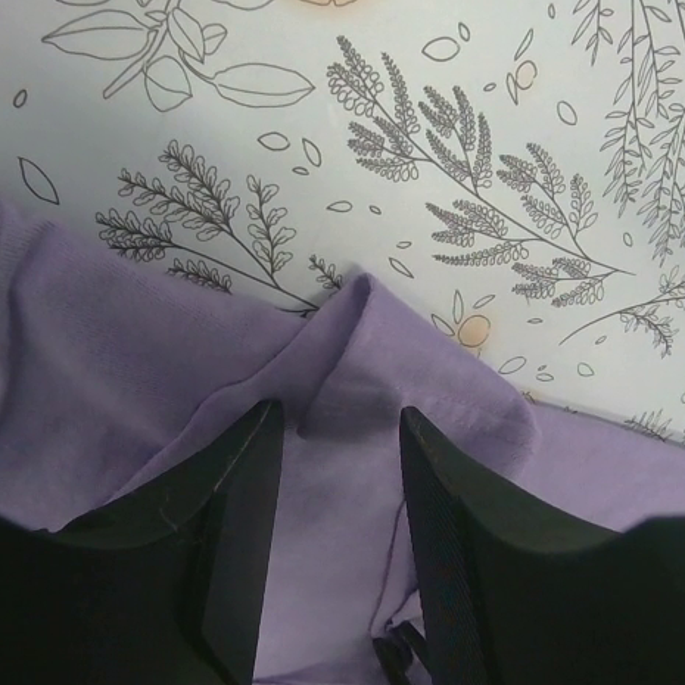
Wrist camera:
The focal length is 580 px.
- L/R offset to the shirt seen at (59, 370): Left by 0.058 metres
